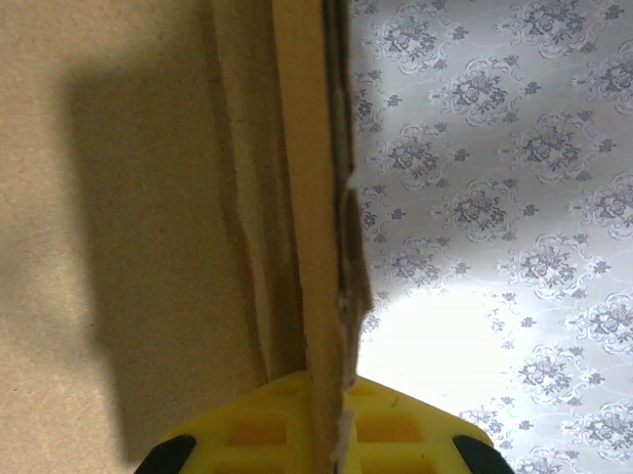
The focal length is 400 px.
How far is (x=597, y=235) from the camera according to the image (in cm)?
38.2

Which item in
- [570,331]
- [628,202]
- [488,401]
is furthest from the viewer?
[488,401]

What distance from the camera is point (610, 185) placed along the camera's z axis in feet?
1.223

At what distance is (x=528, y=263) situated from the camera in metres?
0.400

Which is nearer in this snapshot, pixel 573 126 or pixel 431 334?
pixel 573 126

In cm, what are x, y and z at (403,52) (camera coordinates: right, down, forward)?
(8.7, -18.5, 39.9)

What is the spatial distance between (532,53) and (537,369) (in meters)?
0.315

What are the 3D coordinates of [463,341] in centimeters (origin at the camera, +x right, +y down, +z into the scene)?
(15.8, 11.2, 42.7)

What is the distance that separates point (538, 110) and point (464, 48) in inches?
3.63

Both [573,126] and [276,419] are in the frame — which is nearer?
[276,419]

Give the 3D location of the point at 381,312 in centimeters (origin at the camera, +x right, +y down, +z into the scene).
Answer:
(7.2, 8.4, 44.4)

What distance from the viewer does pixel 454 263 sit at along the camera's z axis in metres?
0.417

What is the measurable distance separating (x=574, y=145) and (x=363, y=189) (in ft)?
0.673

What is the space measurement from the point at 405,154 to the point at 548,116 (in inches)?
5.41

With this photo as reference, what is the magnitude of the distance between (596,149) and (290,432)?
0.421 m

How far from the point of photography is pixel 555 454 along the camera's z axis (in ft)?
1.381

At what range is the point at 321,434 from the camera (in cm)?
6.4

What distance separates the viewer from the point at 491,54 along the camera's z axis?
0.381m

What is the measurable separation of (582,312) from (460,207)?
16.0 centimetres

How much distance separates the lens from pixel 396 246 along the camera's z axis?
42.9 centimetres

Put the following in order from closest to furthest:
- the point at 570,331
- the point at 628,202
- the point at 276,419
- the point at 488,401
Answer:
the point at 276,419 → the point at 628,202 → the point at 570,331 → the point at 488,401

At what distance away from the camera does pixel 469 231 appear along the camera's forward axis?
40.9 centimetres

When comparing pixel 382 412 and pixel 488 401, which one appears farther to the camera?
pixel 488 401
